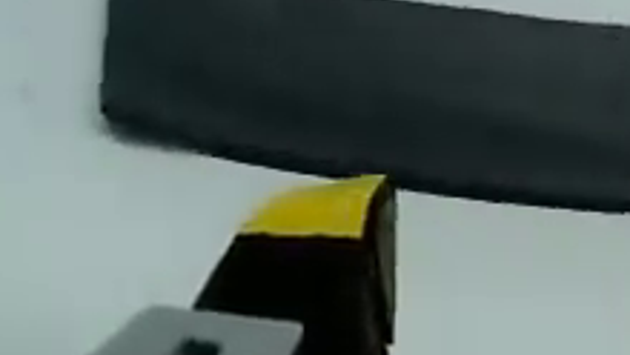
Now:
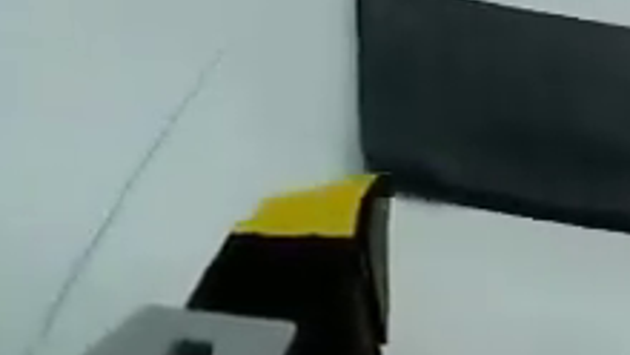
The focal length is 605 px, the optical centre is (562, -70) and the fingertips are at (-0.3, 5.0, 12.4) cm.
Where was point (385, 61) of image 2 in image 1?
[130, 34]
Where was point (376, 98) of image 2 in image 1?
[119, 67]
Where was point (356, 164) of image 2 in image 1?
[104, 129]
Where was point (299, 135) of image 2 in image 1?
[40, 107]
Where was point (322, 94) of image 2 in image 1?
[69, 66]
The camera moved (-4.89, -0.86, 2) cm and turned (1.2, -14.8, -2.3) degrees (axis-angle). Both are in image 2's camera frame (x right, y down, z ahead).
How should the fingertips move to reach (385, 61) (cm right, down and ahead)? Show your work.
In image 1: (130, 34)
Lens distortion: too large to triangulate
Depth by eye ~ 19.2 cm
Right of the camera ~ -5.9 cm
Down from the camera ~ 4.4 cm
Offset = (right, down, depth) - fingertips = (-5.9, 4.4, 19.2) - (-0.3, 5.0, 12.4) = (-5.6, -0.6, 6.8) cm
Would closing now pinch that exact spot? no
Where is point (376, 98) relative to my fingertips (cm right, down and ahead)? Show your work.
In image 1: (119, 67)
Lens distortion: too large to triangulate
Depth by eye ~ 17.8 cm
Right of the camera ~ -5.8 cm
Down from the camera ~ 5.3 cm
Offset = (right, down, depth) - fingertips = (-5.8, 5.3, 17.8) - (-0.3, 5.0, 12.4) = (-5.5, 0.3, 5.4) cm
Would closing now pinch that exact spot? no
